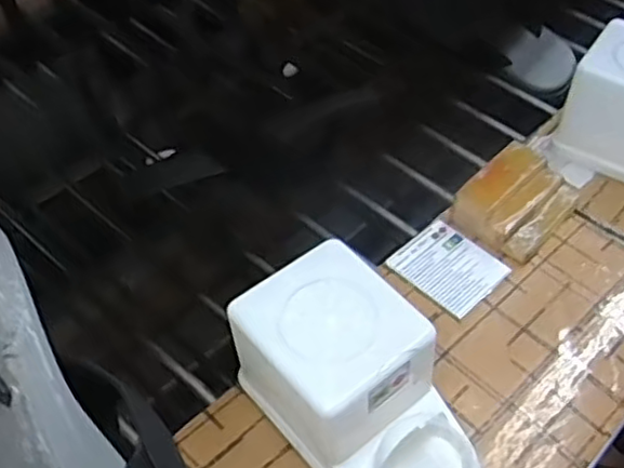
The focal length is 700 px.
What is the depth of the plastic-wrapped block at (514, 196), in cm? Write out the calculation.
Endpoints: (544, 155), (472, 238)
True size ≈ 10.0 cm
Apparent size = √((544 − 472)² + (238 − 155)²) = 110 px
Distance = focal length × true size ÷ apparent size = 700 × 10.0 ÷ 110 = 63.6 cm
